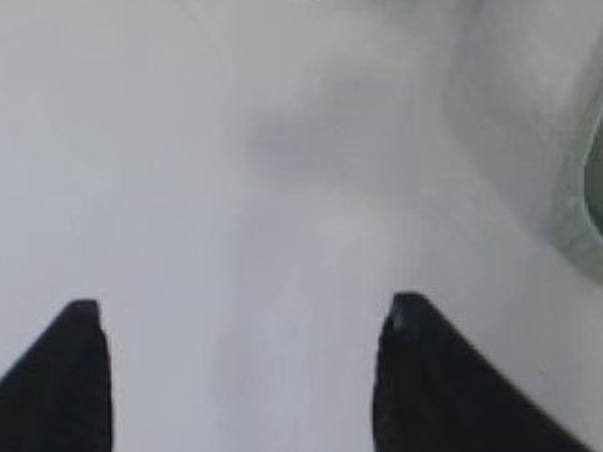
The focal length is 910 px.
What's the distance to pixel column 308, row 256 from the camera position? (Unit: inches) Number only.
19.3
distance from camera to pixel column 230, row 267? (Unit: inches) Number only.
19.2
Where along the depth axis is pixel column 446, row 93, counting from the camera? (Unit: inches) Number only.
20.0
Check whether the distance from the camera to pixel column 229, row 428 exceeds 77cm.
no
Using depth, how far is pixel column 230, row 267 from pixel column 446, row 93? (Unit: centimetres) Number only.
15.4
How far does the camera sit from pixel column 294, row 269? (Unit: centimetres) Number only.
48.9
